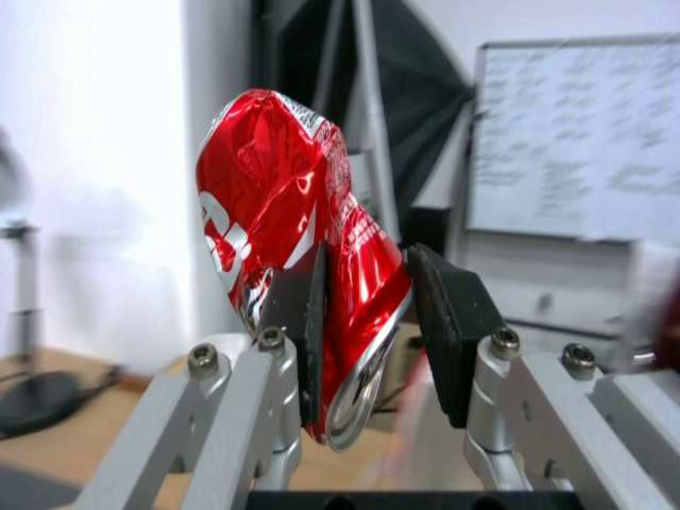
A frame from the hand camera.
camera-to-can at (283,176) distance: 0.13 m
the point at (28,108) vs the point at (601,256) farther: The point at (601,256)
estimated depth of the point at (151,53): 0.68 m
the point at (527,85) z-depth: 2.02 m
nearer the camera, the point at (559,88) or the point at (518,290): The point at (559,88)
